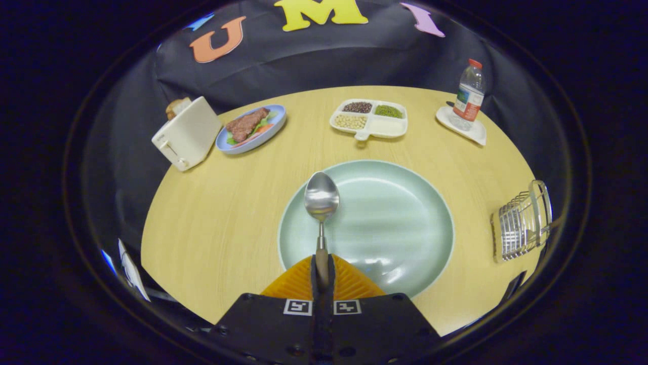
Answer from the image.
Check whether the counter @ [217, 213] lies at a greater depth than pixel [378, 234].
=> yes
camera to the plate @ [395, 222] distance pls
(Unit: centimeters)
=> ~18.7 cm
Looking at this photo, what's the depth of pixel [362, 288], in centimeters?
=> ~8.2 cm
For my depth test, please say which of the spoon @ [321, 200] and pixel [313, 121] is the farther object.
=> pixel [313, 121]
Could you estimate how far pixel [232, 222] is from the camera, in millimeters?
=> ~225 mm
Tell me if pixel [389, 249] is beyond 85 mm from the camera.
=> yes
